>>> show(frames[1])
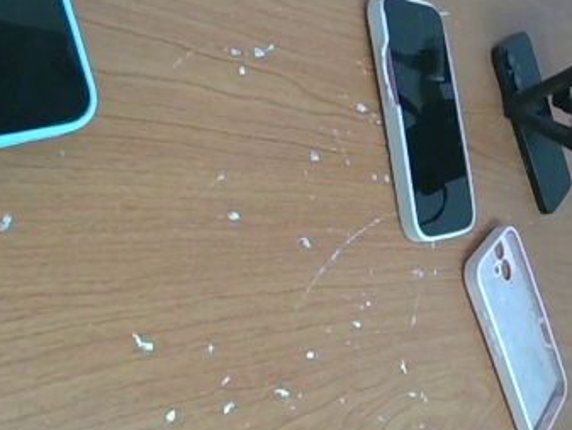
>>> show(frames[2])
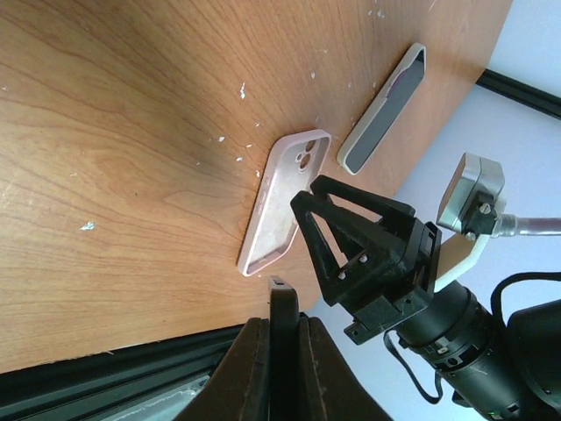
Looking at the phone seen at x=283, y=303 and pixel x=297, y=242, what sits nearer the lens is the phone seen at x=283, y=303.
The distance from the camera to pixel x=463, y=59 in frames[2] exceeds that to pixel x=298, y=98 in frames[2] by 32 centimeters.
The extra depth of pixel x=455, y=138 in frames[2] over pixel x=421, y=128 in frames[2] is 19 centimeters.
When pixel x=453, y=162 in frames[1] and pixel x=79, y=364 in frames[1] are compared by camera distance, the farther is pixel x=453, y=162 in frames[1].
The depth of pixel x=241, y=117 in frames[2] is 22 centimeters.
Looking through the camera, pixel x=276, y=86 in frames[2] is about 23 centimeters away.
